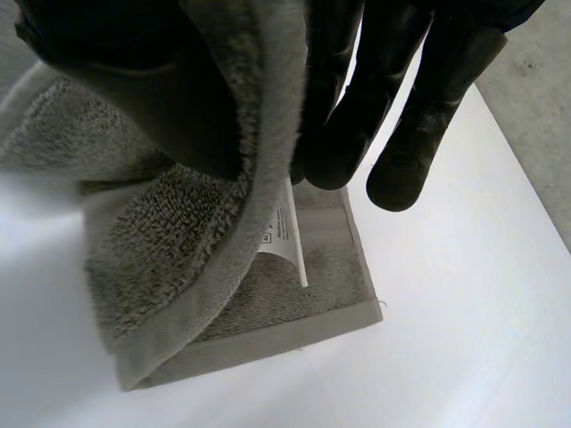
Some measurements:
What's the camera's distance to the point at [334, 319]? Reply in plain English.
From the viewpoint of this photo, the point at [334, 319] is 0.272 m away.
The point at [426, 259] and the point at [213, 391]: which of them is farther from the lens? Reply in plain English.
In terms of distance to the camera, between the point at [426, 259] and the point at [213, 391] the larger belongs to the point at [426, 259].
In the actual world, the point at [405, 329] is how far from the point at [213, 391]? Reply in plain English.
The distance of the point at [405, 329] from the point at [213, 391] is about 0.181 m.
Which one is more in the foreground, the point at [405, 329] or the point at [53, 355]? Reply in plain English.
Between the point at [53, 355] and the point at [405, 329], the nearer to the camera turns out to be the point at [53, 355].
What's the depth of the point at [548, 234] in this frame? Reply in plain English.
The camera depth at the point at [548, 234] is 0.559 m.
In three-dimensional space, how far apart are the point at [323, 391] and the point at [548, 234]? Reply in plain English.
Between the point at [323, 391] and the point at [548, 234], the distance is 0.510 m.
